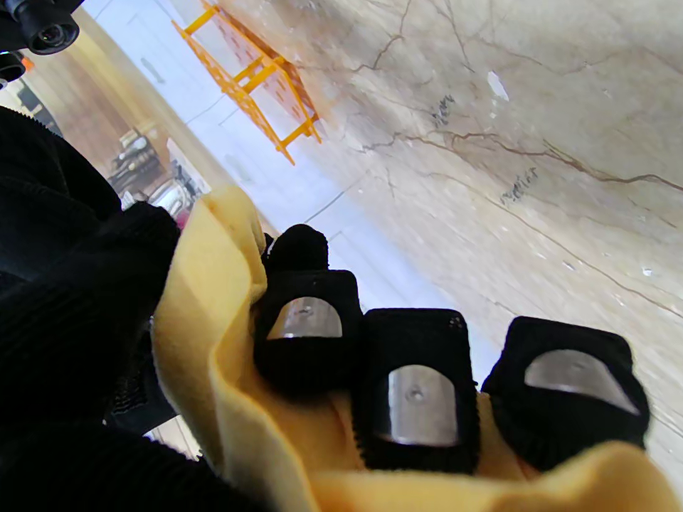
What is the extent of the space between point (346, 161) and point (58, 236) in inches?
14.71

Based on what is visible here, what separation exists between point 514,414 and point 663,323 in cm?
14.8

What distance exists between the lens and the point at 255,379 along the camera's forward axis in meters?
0.072

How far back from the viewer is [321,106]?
1.261ft

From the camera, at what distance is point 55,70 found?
2.877 feet

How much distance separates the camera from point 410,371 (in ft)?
0.226

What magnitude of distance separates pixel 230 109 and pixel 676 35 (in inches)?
29.98

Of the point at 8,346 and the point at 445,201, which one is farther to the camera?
the point at 445,201

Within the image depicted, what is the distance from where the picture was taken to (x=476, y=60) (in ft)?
0.510

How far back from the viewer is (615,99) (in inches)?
4.59

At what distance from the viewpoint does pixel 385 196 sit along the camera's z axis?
0.419 metres

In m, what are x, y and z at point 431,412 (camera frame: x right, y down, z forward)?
(0.015, 0.026, 0.064)

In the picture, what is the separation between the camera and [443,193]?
10.95 inches

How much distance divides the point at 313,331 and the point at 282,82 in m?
0.378

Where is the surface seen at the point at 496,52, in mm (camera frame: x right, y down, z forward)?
(56, -73, 144)

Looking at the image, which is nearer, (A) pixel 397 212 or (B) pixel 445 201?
(B) pixel 445 201

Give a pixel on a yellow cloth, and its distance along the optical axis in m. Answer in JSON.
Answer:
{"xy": [221, 335], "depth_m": 0.074}

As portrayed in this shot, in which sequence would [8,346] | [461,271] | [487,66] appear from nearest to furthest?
[8,346] → [487,66] → [461,271]
